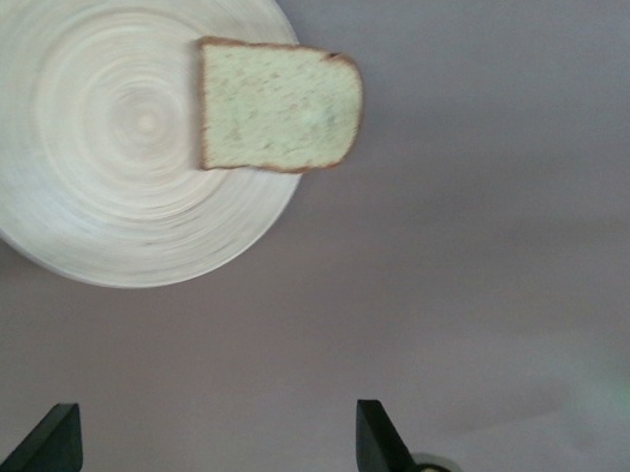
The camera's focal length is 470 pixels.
The plate at (69, 106) lands on which side, left or right, if the image is flipped top-to-bottom?
=> left
Suppose the plate at (69, 106) moved straight down the image without any sideways drift. Would it end up in the right half of the frame?
=> no
